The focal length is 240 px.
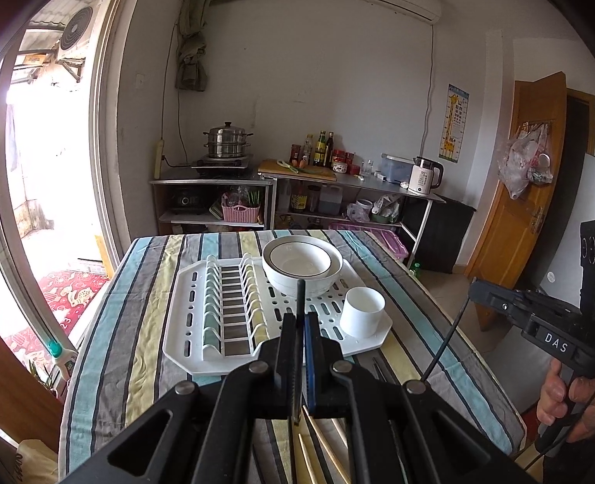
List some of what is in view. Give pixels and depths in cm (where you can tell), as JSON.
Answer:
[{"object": "white cup", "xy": [362, 311]}, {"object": "white kettle", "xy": [425, 176], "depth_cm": 129.2}]

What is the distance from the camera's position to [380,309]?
355 millimetres

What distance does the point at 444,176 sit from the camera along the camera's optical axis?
68.99 inches

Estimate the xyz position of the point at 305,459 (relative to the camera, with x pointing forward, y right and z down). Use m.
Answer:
(0.195, 0.009, 0.257)

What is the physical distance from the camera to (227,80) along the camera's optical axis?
53.34 inches

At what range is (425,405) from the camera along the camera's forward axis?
0.170 feet

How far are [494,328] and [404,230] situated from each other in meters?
1.122

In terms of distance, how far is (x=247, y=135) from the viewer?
133.5cm

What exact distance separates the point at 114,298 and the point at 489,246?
2.391m

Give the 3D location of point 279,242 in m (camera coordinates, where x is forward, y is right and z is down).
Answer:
(0.496, -0.038, 0.000)

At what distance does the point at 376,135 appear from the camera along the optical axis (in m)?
1.590

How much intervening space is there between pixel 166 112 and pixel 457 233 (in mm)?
2431

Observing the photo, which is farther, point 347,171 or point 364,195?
point 364,195

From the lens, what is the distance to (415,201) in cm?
169.8

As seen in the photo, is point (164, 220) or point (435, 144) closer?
point (164, 220)

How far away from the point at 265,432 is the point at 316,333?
9.51 inches

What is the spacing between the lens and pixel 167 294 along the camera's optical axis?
1.387 feet

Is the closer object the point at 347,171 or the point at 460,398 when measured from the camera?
the point at 460,398
